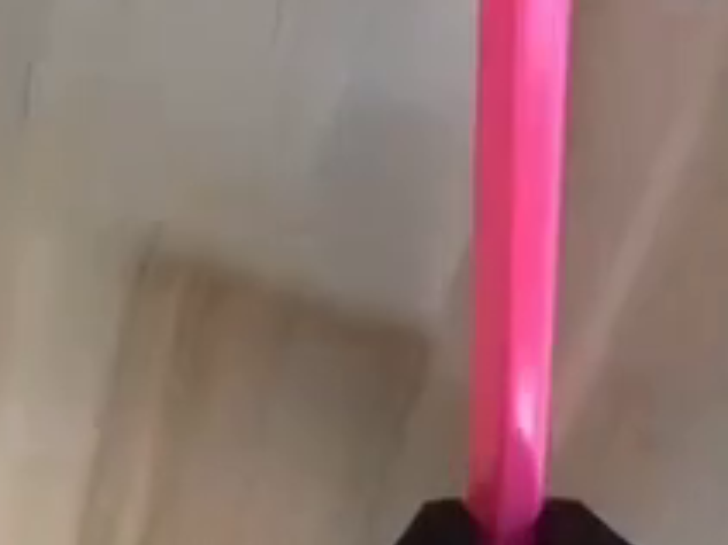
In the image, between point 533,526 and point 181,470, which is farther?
point 181,470

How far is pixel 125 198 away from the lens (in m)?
0.12

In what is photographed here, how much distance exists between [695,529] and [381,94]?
2.15 inches

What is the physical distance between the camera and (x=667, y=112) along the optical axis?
0.10 m

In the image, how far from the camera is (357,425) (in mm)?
117

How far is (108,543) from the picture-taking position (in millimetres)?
125

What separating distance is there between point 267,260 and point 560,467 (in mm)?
37

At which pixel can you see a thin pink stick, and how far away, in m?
(522,122), 0.103 m

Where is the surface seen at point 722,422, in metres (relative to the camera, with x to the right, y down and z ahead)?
(0.036, 0.015, 0.110)

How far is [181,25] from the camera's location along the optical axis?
0.11 meters

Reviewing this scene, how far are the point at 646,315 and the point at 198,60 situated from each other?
50 mm

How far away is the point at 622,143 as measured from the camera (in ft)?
0.35

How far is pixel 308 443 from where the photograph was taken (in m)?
0.12

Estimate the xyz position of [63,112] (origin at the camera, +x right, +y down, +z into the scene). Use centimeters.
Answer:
(-3.0, -1.6, 11.4)

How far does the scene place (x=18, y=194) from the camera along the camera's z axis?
0.12 metres
